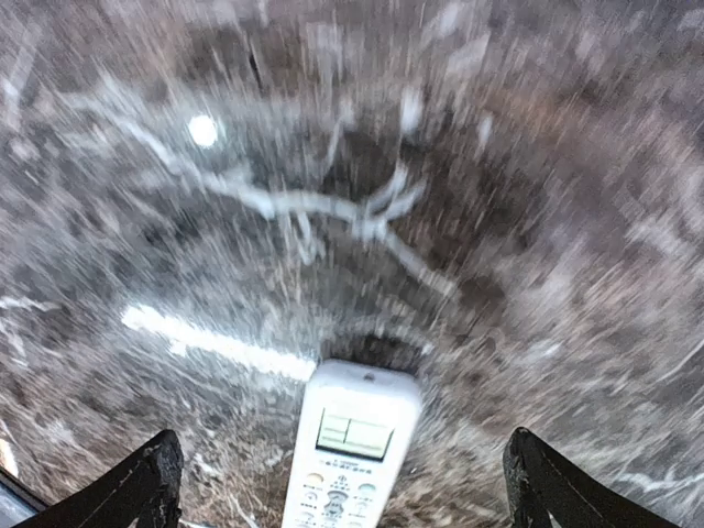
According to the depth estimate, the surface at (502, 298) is 0.154 meters from the camera.
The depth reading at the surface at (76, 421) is 0.204 meters.
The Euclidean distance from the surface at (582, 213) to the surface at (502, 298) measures 0.053 meters.
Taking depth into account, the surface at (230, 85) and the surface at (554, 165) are 0.145 meters apart.
